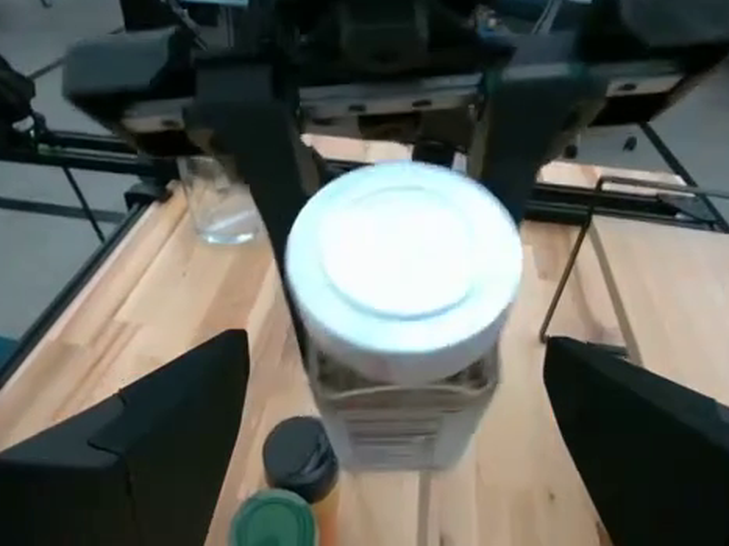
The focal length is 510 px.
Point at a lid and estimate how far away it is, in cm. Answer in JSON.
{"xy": [403, 258], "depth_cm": 9.6}
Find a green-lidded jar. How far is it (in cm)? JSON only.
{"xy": [275, 521], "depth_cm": 26.0}
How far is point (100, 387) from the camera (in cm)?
44.5
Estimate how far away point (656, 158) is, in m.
2.643
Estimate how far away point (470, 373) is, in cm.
10.2
